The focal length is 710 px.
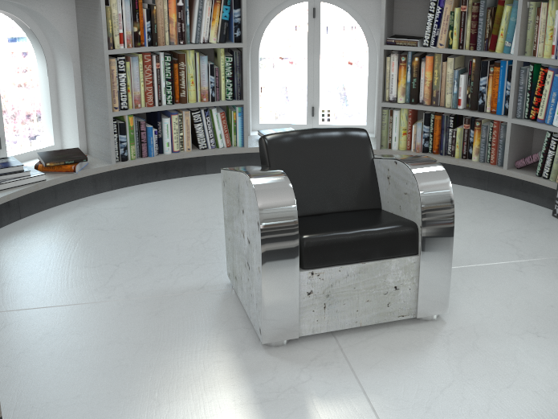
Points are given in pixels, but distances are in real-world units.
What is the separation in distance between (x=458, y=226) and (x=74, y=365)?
2270mm

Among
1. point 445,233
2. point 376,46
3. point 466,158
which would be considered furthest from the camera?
point 376,46

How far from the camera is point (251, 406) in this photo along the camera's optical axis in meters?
2.49

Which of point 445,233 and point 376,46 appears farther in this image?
point 376,46

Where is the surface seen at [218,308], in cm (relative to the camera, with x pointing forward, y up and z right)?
(316, -43, -26)

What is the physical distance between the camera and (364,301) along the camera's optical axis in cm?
289

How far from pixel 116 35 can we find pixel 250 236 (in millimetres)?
2186

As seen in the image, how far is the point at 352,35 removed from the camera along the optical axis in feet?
98.8

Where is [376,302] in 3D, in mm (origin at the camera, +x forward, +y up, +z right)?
(2906, -377, 396)

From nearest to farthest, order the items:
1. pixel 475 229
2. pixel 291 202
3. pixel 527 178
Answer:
pixel 291 202, pixel 475 229, pixel 527 178

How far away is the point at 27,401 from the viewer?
254 centimetres

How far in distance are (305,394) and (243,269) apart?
0.65 meters

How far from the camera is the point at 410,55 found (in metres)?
4.69

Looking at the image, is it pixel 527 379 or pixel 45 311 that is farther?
pixel 45 311

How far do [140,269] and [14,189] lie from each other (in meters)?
1.12

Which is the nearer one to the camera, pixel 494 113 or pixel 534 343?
pixel 534 343

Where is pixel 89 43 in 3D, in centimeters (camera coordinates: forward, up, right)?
(450, 105, -120)

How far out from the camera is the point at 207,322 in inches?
120

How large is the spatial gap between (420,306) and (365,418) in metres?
0.69

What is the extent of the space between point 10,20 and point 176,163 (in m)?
20.5

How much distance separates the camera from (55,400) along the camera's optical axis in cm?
255

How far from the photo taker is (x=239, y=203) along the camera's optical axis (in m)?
2.96

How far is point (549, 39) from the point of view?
4.12 metres
